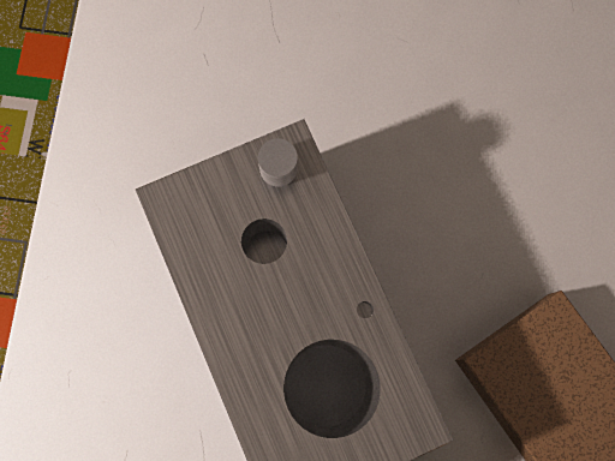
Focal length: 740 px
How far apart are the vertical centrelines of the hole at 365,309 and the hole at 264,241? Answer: Approx. 5.8 centimeters.
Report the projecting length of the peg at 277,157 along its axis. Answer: Approx. 1.9 centimeters.
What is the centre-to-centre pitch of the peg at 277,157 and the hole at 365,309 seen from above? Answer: Approx. 8.0 centimeters.
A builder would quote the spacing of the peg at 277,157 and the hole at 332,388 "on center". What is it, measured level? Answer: Approx. 10.8 centimeters.
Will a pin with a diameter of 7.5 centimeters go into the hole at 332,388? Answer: No.
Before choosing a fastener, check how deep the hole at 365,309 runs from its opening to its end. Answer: Approx. 0.7 centimeters.
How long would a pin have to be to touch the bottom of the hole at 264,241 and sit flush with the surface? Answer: Approx. 3.2 centimeters.
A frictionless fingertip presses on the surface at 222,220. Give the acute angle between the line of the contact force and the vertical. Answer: Approx. 0 degrees.
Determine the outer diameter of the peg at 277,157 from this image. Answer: Approx. 1.8 centimeters.
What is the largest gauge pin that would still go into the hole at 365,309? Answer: Approx. 0.8 centimeters.
